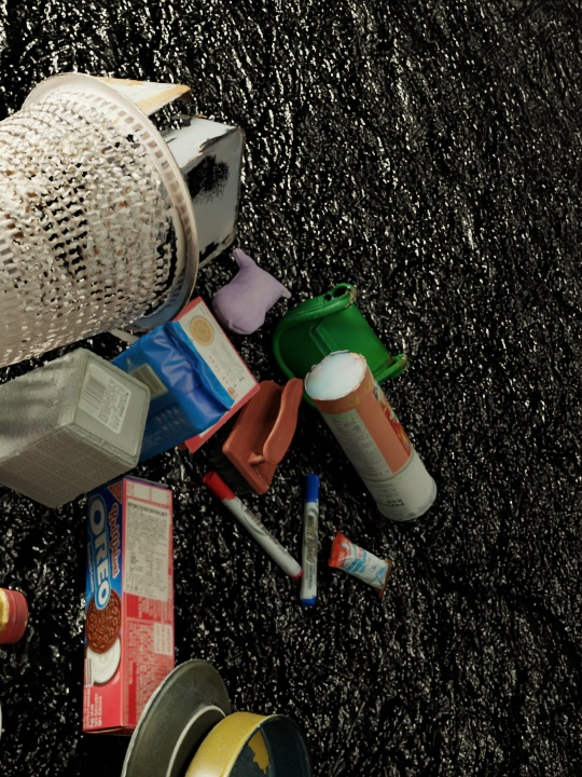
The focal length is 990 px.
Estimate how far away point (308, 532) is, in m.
1.032
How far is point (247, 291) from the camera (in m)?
1.069
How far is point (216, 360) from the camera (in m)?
0.936
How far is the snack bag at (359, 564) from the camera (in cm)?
107.5
